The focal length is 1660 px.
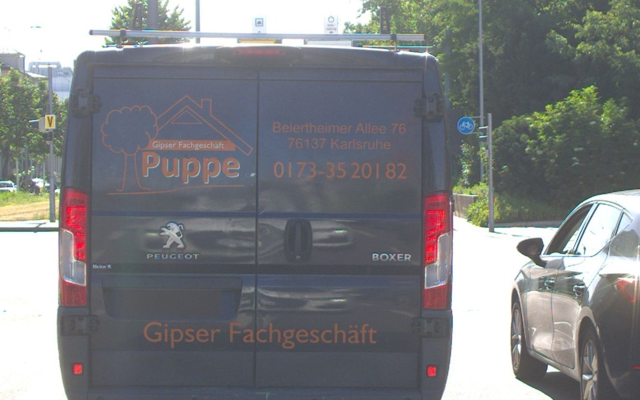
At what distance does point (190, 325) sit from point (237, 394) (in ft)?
1.37

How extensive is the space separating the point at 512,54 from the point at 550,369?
47992 millimetres

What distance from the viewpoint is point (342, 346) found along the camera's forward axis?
825cm

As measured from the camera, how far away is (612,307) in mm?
9605

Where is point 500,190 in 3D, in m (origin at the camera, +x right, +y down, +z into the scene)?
(6.02, -0.31, 55.44)

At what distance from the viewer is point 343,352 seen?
8265 millimetres

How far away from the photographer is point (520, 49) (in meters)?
59.9

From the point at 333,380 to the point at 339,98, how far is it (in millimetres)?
1399

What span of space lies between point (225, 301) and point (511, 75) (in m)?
52.3

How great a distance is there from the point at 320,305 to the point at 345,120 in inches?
36.4

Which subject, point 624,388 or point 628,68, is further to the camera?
point 628,68

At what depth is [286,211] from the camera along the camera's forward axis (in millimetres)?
8233

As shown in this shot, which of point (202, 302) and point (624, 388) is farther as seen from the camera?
point (624, 388)

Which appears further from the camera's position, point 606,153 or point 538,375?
point 606,153

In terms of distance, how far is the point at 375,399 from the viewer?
828 centimetres

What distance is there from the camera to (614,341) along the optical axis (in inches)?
378

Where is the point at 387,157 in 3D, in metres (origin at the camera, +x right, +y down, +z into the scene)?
(0.33, -0.21, 8.26)

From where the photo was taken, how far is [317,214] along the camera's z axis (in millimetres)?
8258

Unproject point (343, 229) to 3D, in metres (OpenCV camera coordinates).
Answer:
(0.12, 0.15, 8.26)

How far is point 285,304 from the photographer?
822cm

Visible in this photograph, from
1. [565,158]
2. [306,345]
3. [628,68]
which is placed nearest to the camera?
[306,345]

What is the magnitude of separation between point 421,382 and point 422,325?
286mm

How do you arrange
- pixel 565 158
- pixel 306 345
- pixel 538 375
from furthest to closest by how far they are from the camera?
pixel 565 158
pixel 538 375
pixel 306 345
